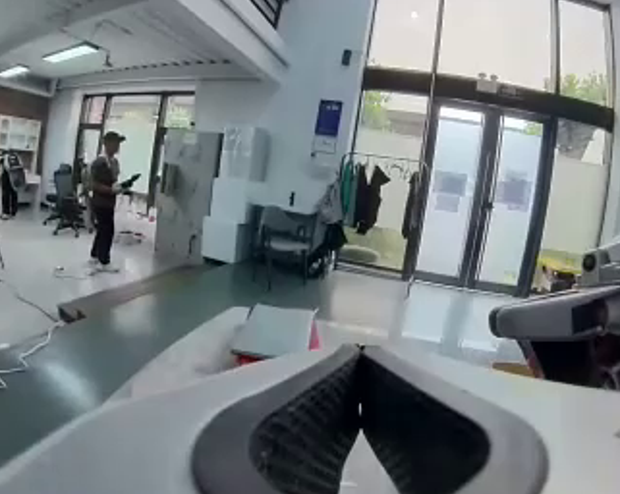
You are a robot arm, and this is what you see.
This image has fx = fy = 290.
**Distance of the spot at (259, 186) from the lens? Report lengths in meters. Answer in a sentence.**
Seen from the camera, the spot at (259, 186) lies at a depth of 3.65 meters.

**The spot at (192, 292) vs the spot at (510, 276), which is nearer the lens? Answer in a sentence.**
Of the spot at (510, 276) and the spot at (192, 292), the one nearer the lens is the spot at (192, 292).

**Camera-wise, the spot at (134, 116) or the spot at (512, 24), which is closer? Answer in a sentence.**
Between the spot at (512, 24) and the spot at (134, 116), the nearer to the camera turns out to be the spot at (512, 24).

**From this vantage point, how far off is the spot at (109, 367)? Report lengths in meters. Answer in a sentence.**
The camera sees the spot at (109, 367) at a depth of 1.51 meters.

**Give me the range from the camera to the spot at (101, 82). Report lengths in meters. Answer in a sentence.**
The distance between the lens and the spot at (101, 82) is 4.36 meters.

